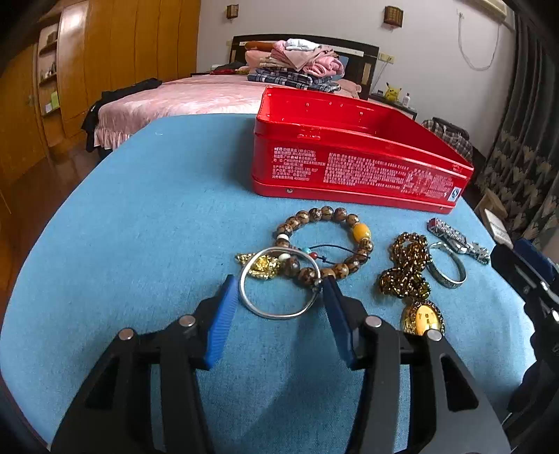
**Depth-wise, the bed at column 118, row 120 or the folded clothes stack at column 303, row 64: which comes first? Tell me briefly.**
The bed is closer.

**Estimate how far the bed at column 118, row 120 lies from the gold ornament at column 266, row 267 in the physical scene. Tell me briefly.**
Roughly 125.4 centimetres in a straight line.

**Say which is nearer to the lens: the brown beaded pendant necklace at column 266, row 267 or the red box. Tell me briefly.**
Should be the brown beaded pendant necklace.

